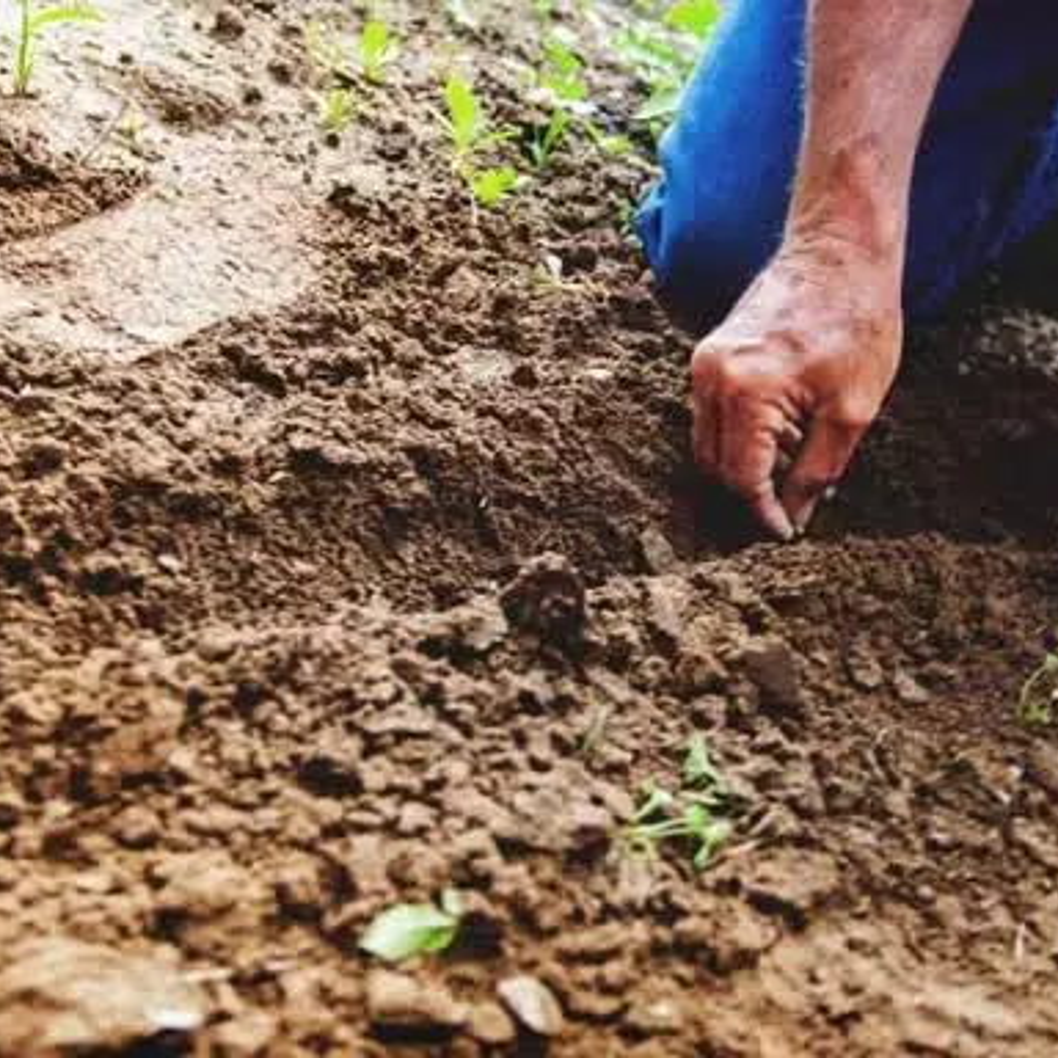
1. Checking: how far is the weed sprout at (475, 144) from my camera right now? Tell me briefly.
Estimated at 0.989m.
